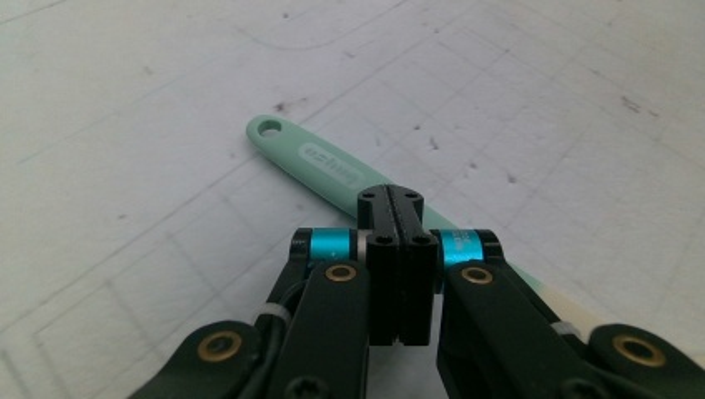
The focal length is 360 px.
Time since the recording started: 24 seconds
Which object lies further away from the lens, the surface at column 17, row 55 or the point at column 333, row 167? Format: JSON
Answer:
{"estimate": "surface at column 17, row 55"}
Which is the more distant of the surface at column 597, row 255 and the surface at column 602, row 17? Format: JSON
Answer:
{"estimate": "surface at column 602, row 17"}
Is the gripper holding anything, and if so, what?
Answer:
It doesn't clearly appear to be holding anything; its jaws look closed
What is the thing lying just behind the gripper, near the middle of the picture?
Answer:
A pale green utensil handle
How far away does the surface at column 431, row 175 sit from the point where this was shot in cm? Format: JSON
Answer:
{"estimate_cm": 12.8}
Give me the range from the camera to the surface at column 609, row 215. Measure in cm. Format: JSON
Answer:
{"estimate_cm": 12.5}
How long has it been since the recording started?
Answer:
24 seconds
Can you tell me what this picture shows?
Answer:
A black robotic gripper with blue metallic parts is in front of a pale green utensil handle lying on a whitish surface marked with faint lines.
